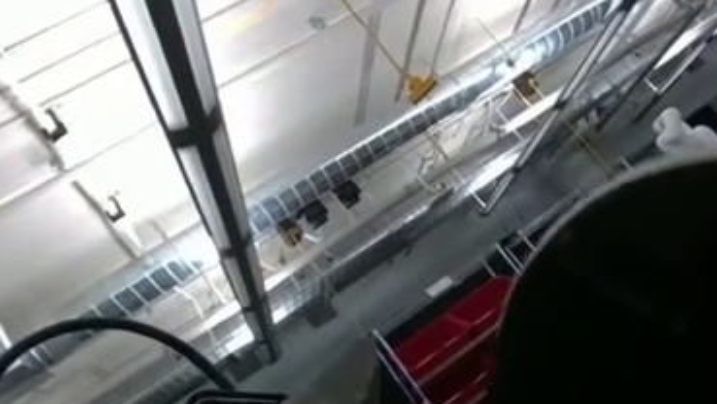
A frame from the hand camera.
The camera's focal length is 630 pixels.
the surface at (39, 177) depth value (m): 2.82
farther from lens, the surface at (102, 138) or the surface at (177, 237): surface at (177, 237)
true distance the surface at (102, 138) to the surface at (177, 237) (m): 0.89
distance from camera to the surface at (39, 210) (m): 2.93
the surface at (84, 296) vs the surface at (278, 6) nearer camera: surface at (278, 6)
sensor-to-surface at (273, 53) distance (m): 2.97
